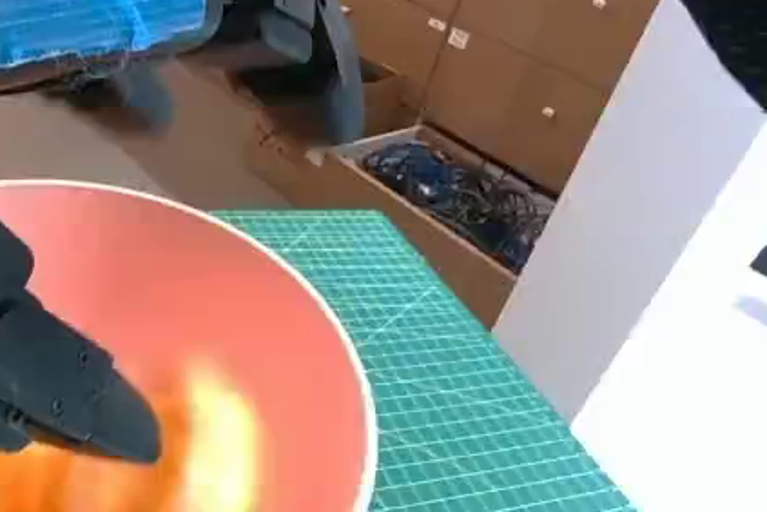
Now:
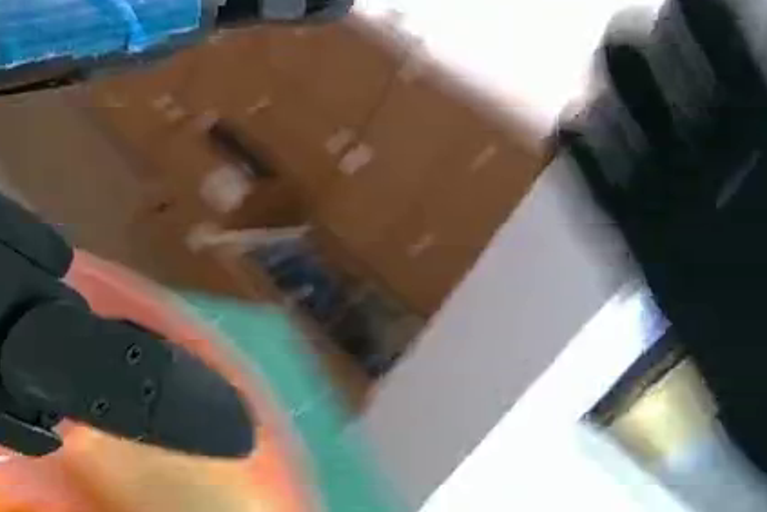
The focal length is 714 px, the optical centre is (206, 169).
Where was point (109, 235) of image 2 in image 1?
[219, 175]
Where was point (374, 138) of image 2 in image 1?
[467, 20]
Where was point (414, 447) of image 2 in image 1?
[564, 328]
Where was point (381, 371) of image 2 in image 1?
[522, 256]
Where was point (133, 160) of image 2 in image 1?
[228, 97]
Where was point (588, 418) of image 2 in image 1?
[761, 265]
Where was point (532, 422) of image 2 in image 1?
[693, 280]
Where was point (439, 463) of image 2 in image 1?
[595, 340]
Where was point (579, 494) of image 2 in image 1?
[765, 348]
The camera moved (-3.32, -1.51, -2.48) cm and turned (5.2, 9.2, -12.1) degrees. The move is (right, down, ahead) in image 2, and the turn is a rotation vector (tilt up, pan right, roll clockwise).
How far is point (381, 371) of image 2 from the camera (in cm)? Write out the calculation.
Match in image 1: (522, 256)
Lens distortion: small
Corrected for the turn = (522, 256) rotated by (-5.2, -9.2, 12.1) degrees = (368, 367)
Shift in x = 368 − 381 = -13 px
Pixels from centre = 368 − 206 = 162 px
Depth = (focal length × move right − pixels from centre × move ahead) ÷ shift = (714 × (-3.32) − 162 × (-2.48)) ÷ (-13) = (-2370.48 − (-401.76)) ÷ (-13) = -1968.72 ÷ (-13) = 151.4 cm
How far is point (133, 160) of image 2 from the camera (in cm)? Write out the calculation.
Match in image 1: (228, 97)
Lens distortion: small
Corrected for the turn = (228, 97) rotated by (-5.2, -9.2, 12.1) degrees = (122, 156)
Shift in x = 122 − 133 = -11 px
Pixels from centre = 122 − 206 = -84 px
Depth = (focal length × move right − pixels from centre × move ahead) ÷ shift = (714 × (-3.32) − (-84) × (-2.48)) ÷ (-11) = (-2370.48 − 208.32) ÷ (-11) = -2578.8 ÷ (-11) = 234.4 cm
